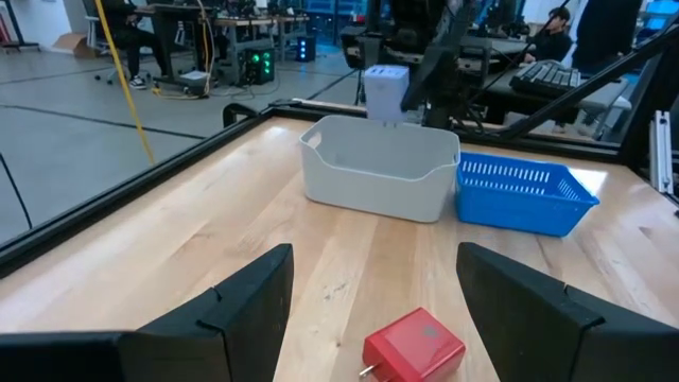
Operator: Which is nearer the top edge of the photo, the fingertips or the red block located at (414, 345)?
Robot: The fingertips are closer to the top edge than the red block located at (414, 345).
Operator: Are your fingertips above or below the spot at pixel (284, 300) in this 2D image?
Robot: In the 2D image, the fingertips are above the spot at pixel (284, 300).
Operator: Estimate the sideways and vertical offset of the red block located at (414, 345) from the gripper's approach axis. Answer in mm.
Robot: It's 39 millimetres to the right and 121 millimetres down.
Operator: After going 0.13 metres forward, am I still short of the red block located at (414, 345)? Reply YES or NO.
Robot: NO
